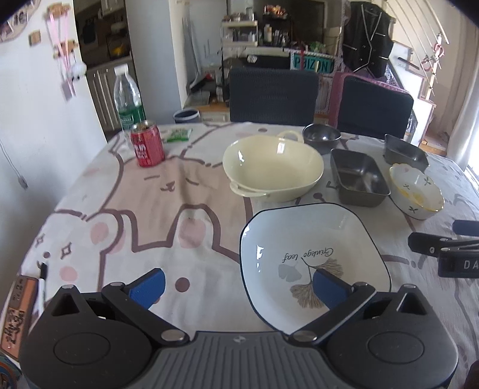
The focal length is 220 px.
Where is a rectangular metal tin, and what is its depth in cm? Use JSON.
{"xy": [358, 176], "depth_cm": 43.8}
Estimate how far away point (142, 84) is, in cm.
179.8
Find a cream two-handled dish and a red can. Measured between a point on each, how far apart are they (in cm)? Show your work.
Cream two-handled dish: pixel (272, 164), depth ≈ 44.6 cm
Red can: pixel (147, 144), depth ≈ 43.3 cm
Difference in the image plane ≈ 27.0 cm
Depth difference = 44.6 − 43.3 = 1.3 cm
Total distance = √(difference in the image plane² + depth difference²) = √(27.0² + 1.3²) = 27.0 cm
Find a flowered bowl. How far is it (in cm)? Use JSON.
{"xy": [415, 192], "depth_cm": 39.4}
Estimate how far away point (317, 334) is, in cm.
6.2
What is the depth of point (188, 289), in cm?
28.5
